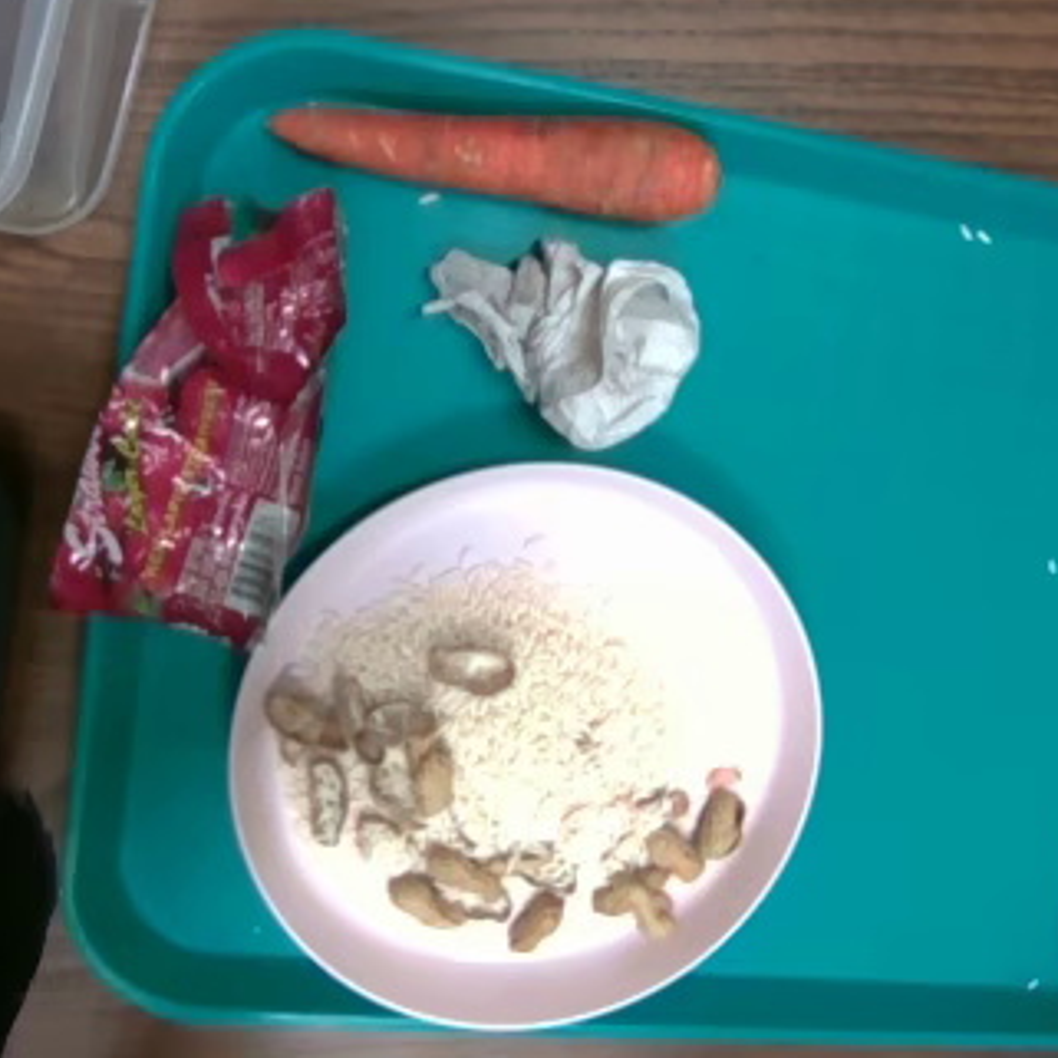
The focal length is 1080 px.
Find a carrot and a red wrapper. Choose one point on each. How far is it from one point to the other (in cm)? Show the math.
Carrot: pixel (631, 169), depth ~ 30.6 cm
Red wrapper: pixel (189, 509), depth ~ 30.2 cm
Offset across the image ~ 15.8 cm
Depth offset = 30.6 - 30.2 = 0.4 cm
Straight-line distance = sqrt(offset across the image**2 + depth offset**2) = sqrt(15.8**2 + 0.4**2) = 15.8 cm
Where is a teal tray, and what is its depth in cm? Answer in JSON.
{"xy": [1010, 426], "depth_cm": 37.0}
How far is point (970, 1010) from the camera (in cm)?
39.0
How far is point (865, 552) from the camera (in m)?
0.366
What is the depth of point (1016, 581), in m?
0.379
